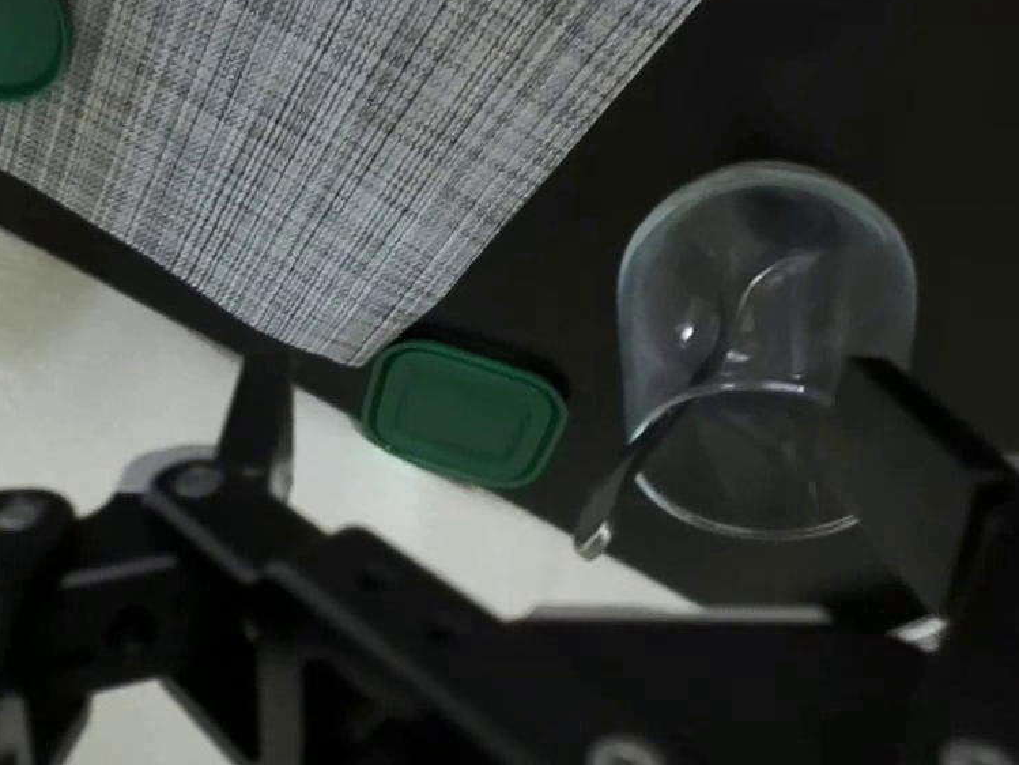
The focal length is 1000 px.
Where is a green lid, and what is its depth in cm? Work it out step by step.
Location: (463, 415)
Edges: (371, 384), (554, 446)
Span in pixels = √((554 − 371)² + (446 − 384)²) = 193 px
Real span ≈ 8.7 cm
Depth = focal length × real span ÷ span in pixels = 1000 × 8.7 ÷ 193 = 45.1 cm
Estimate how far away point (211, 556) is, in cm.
10.2
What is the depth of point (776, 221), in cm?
32.4
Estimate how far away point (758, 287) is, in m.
0.316
